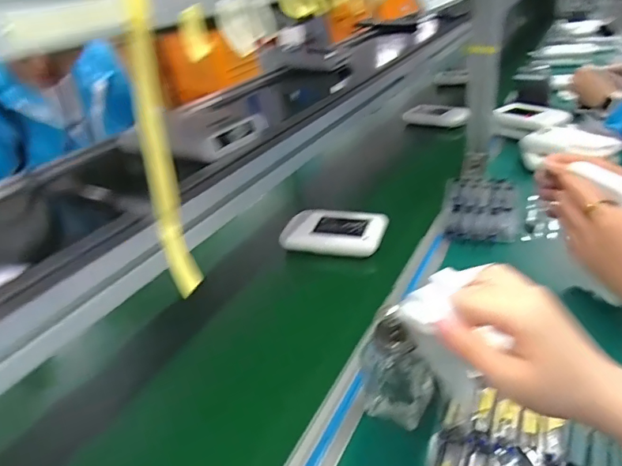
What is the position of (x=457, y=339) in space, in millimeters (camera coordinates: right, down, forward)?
(90, 65, 282)

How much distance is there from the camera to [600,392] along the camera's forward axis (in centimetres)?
26.8

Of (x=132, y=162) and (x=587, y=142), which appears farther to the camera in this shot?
(x=587, y=142)

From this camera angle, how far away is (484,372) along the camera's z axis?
0.27 meters

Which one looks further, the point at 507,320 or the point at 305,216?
the point at 305,216

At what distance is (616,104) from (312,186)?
0.70 metres

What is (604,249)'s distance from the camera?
44.6cm

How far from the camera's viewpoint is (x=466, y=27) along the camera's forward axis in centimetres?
75.2

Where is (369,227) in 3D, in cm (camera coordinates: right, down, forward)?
(8.9, -0.9, 70.0)

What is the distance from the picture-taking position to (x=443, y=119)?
104.6 centimetres

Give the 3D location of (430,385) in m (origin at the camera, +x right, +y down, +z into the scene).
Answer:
(0.113, 0.143, 0.434)

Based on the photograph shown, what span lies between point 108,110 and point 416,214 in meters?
0.71

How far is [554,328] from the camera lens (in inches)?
10.80

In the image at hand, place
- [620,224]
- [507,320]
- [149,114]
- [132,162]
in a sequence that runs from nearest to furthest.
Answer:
[149,114] → [507,320] → [620,224] → [132,162]

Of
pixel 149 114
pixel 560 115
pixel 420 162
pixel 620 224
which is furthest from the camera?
pixel 420 162

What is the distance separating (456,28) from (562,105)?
505 mm

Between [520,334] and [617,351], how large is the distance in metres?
0.30

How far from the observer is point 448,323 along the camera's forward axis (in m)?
0.28

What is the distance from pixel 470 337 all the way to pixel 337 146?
96.4 cm

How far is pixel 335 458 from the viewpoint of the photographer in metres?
0.41

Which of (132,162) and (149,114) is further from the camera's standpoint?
(132,162)

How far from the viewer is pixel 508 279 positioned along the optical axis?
0.962 ft

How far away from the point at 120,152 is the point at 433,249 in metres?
0.42
